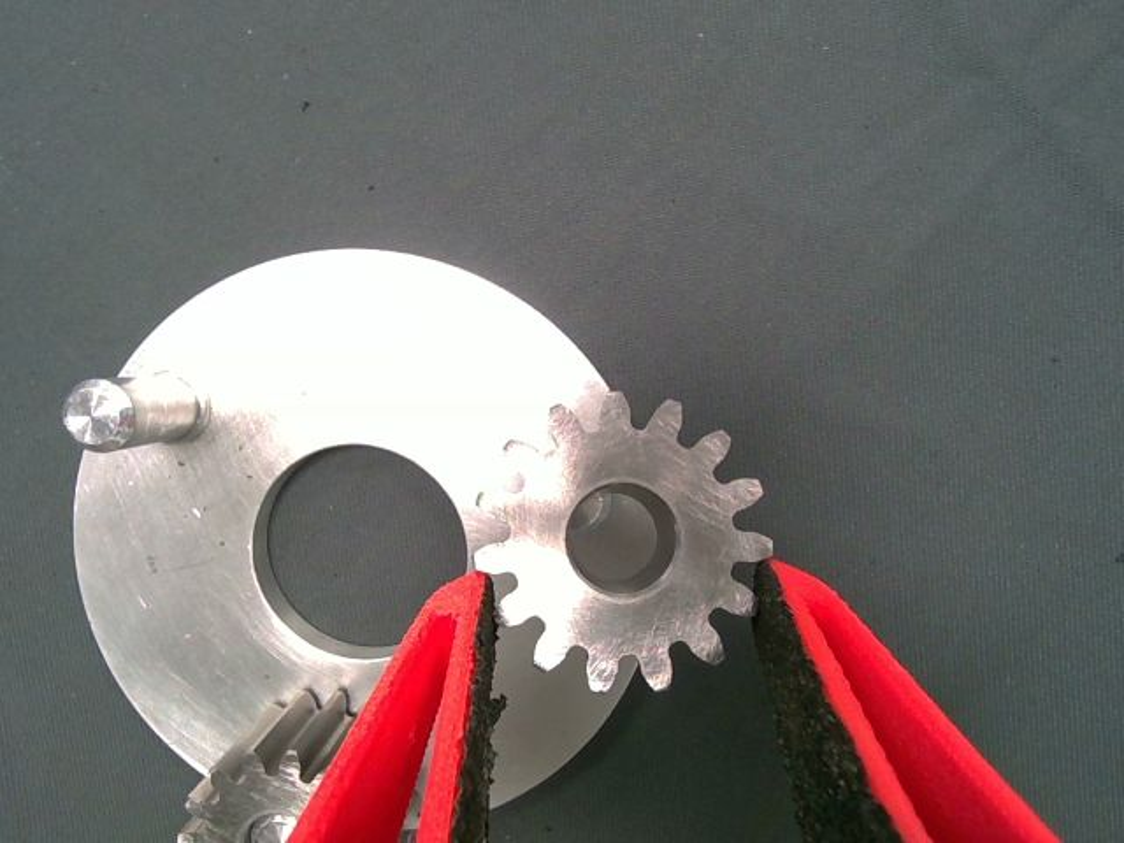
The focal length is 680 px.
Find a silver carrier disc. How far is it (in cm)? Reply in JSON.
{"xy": [313, 352], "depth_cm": 15.0}
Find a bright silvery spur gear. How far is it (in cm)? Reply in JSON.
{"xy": [626, 606], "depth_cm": 9.1}
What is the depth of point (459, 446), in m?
0.151
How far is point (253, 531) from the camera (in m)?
0.155
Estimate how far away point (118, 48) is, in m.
0.153
